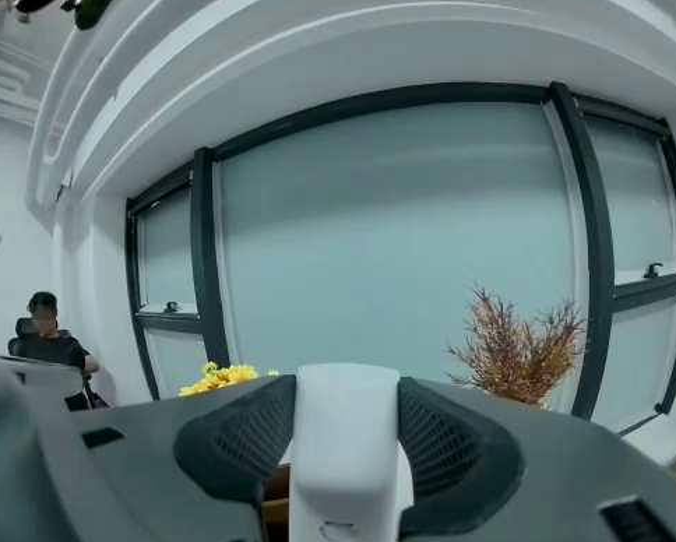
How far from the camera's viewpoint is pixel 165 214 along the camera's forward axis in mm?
1107

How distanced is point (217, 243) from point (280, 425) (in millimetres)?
1074

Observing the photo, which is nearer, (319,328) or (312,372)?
(312,372)

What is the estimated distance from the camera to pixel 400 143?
0.717 meters

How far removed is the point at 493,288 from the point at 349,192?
642 millimetres

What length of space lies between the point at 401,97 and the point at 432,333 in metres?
0.900

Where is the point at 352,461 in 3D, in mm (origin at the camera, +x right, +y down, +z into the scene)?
(5, 84, 73)

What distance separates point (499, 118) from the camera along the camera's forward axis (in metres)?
0.594

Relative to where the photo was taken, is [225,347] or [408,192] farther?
[225,347]

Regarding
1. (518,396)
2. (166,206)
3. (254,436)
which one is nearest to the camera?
(254,436)

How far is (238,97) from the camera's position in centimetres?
62.4

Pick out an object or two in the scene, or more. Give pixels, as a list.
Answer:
- container [270,514]

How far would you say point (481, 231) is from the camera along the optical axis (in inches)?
25.56

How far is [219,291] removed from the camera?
38.32 inches

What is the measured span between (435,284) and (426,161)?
45.5cm

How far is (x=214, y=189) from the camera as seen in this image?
0.963 m

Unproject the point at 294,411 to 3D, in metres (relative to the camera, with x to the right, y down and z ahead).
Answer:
(-0.023, 0.071, 0.094)

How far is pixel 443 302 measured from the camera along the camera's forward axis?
27.49 inches
